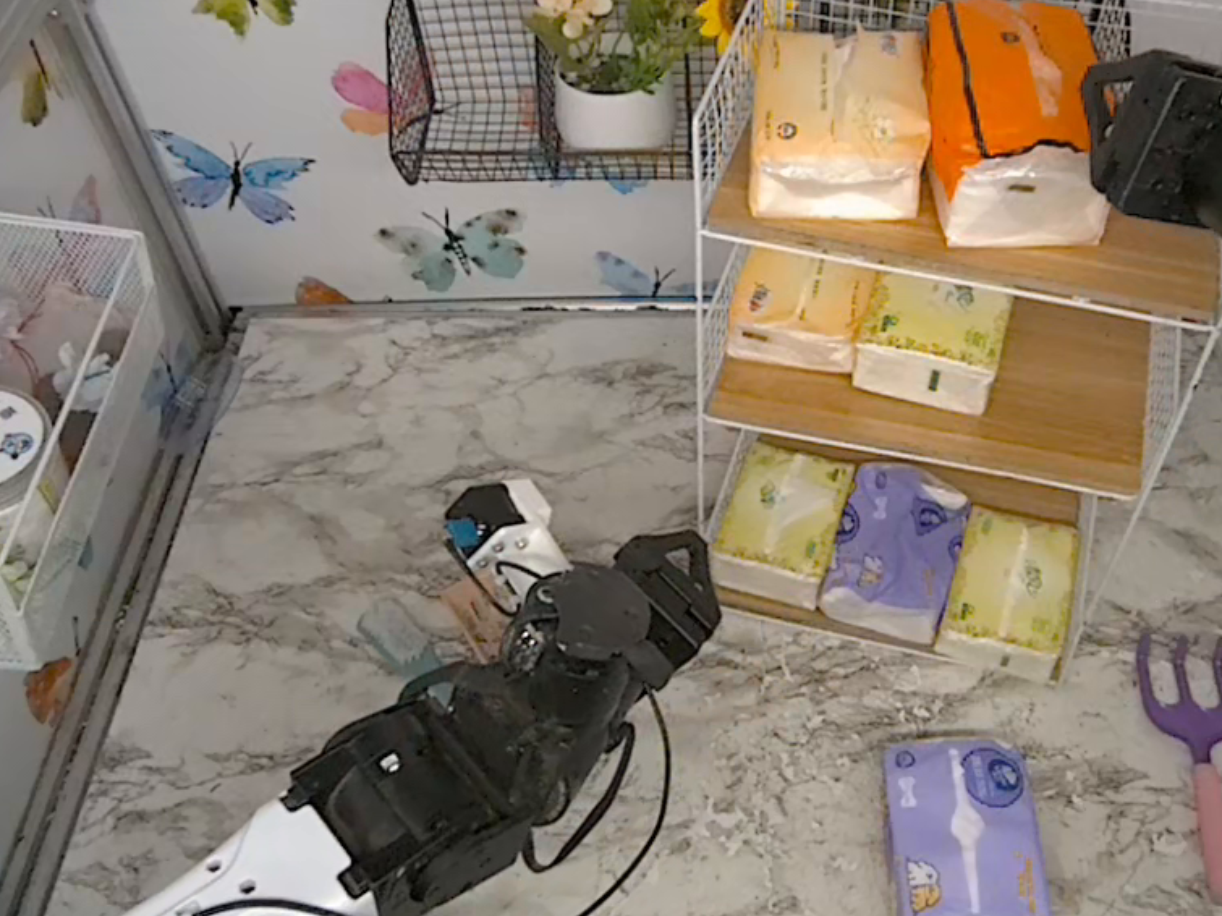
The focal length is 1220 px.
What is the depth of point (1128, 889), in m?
0.873
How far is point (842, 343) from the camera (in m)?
0.820
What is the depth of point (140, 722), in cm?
96.6
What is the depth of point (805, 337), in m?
0.827
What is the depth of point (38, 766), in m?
0.981
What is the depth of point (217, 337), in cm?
124.3
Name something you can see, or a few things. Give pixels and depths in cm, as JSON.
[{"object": "yellow green tissue pack", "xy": [916, 340], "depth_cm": 80.0}, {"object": "purple pink garden fork", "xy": [1201, 722], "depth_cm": 95.6}, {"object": "purple tissue pack bottom", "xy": [895, 560], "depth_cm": 98.1}, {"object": "yellow tissue pack", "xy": [1015, 581], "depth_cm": 96.6}]
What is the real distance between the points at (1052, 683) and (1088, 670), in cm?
3.7
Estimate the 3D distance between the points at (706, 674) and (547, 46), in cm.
49.8
